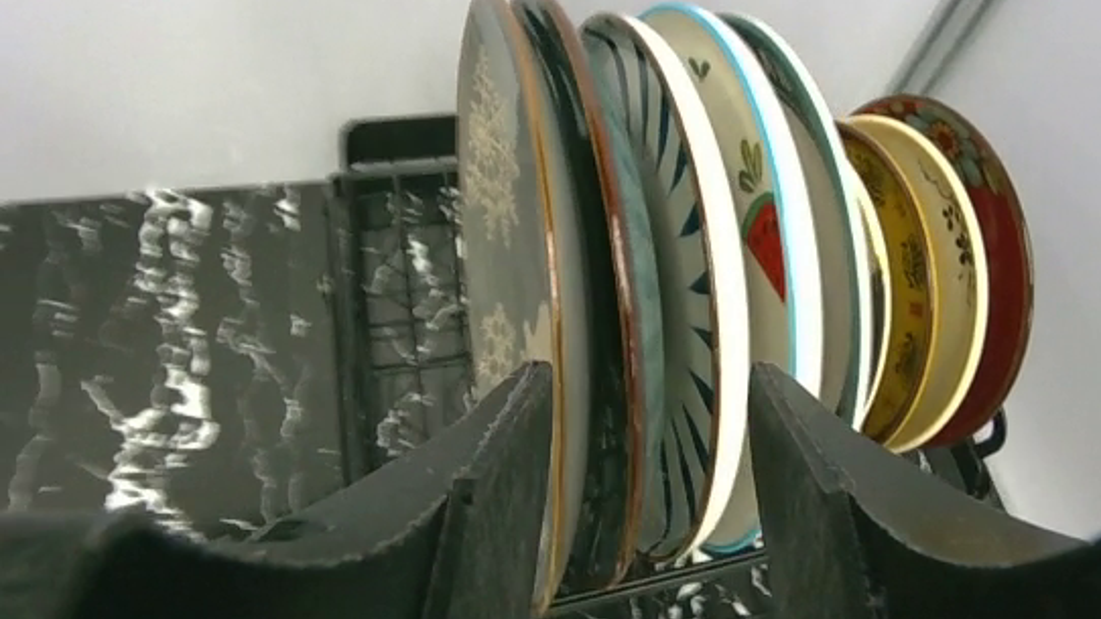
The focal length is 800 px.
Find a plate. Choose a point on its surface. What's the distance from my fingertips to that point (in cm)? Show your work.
Where the fingertips would meet: at (648, 382), depth ≈ 14.9 cm
Plate: at (638, 67), depth ≈ 23.6 cm
Ahead = object depth − fingertip depth = 23.6 − 14.9 = 8.7 cm
Right of the fingertips ≈ -0.4 cm
Down from the fingertips ≈ -8.2 cm
Straight-line distance = √(ahead² + right² + down²) = √(8.7² + (-0.4)² + (-8.2)²) = 12.0 cm
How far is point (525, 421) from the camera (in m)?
0.120
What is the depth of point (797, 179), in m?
0.219
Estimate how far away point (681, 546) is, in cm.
24.4
